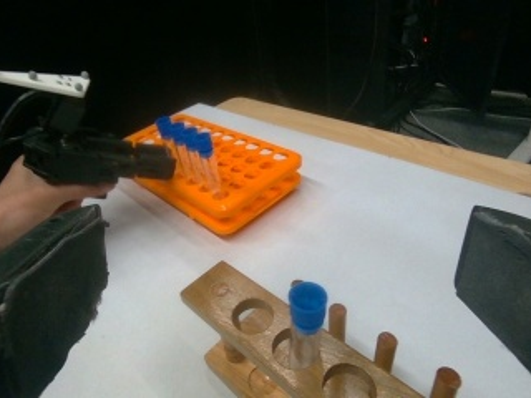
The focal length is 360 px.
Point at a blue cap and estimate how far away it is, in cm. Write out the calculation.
Pixel: (306, 294)
Edge pixels: (307, 282), (307, 334)
Size in the image = 334 - 282 = 52 px
Actual size ≈ 2.1 cm
Distance from the camera = focal length × actual size / size in the image = 360 × 2.1 / 52 = 14.5 cm
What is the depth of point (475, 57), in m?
1.527
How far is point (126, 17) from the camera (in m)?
1.175
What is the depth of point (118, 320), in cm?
31.2
